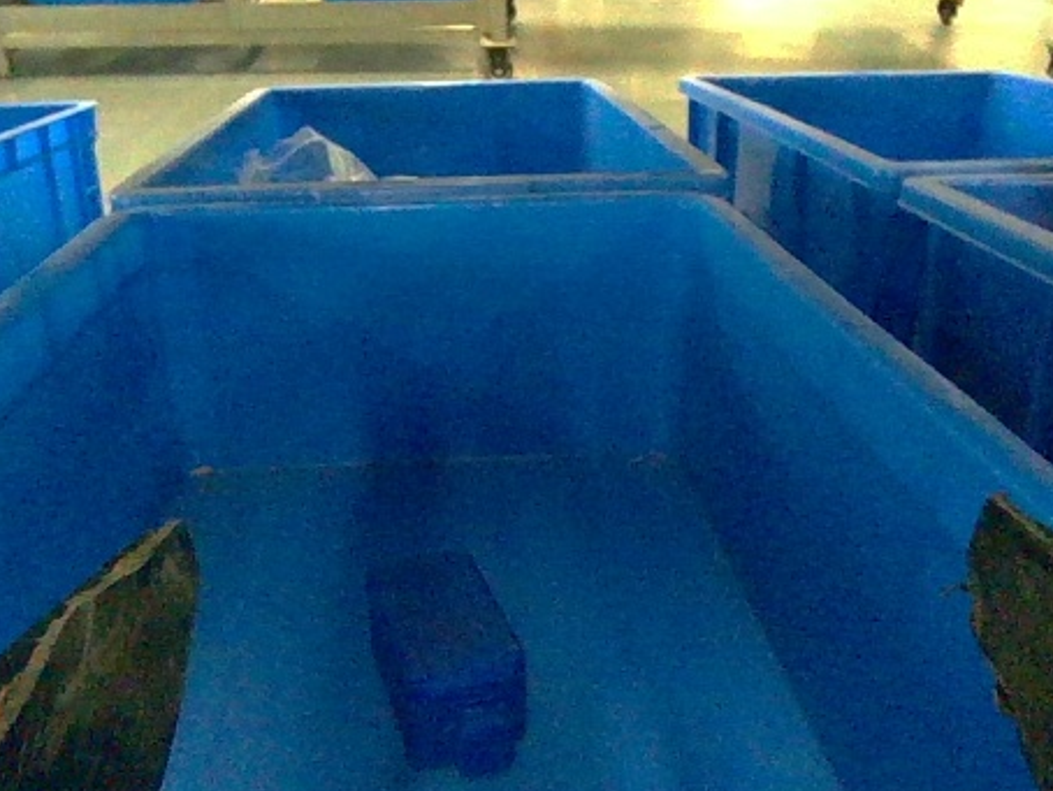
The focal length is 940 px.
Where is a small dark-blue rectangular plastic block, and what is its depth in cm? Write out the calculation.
Position in the image: (446, 655)
Edges: (418, 557), (487, 774)
Size in the image = sqrt((487 - 418)^2 + (774 - 557)^2) = 228 px
True size: about 8.5 cm
Distance from the camera = focal length * true size / size in the image = 940 * 8.5 / 228 = 35.0 cm
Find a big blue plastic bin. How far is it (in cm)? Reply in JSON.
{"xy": [12, 397], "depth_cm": 33.9}
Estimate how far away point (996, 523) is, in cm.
9.7
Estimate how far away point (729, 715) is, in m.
0.37
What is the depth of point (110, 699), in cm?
8.1
